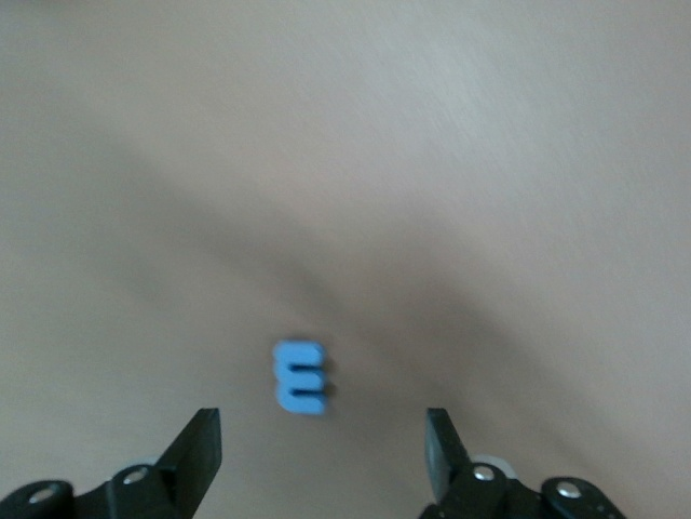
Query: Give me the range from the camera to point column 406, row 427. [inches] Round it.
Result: 9 in
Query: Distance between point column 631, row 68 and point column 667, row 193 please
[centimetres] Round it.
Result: 5 cm
